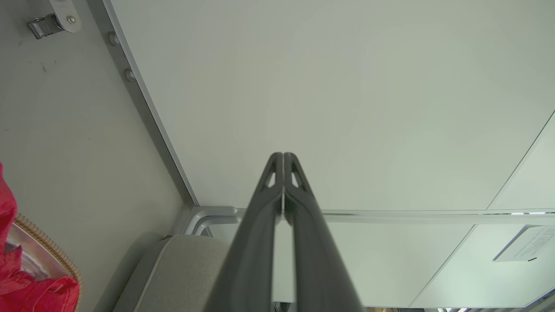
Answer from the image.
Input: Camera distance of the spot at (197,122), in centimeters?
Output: approximately 66.5 centimeters
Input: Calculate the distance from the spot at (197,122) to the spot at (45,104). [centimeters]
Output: approximately 33.8 centimeters
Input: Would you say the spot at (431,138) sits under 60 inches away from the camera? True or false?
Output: true
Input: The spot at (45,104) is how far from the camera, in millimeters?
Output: approximately 416 millimeters
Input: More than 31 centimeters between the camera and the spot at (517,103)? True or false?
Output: true
